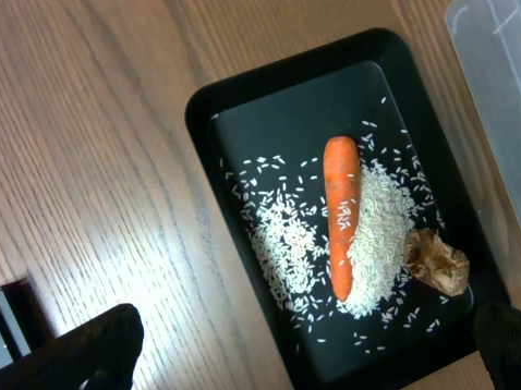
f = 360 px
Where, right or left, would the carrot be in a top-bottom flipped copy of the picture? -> right
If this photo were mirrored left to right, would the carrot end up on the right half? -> no
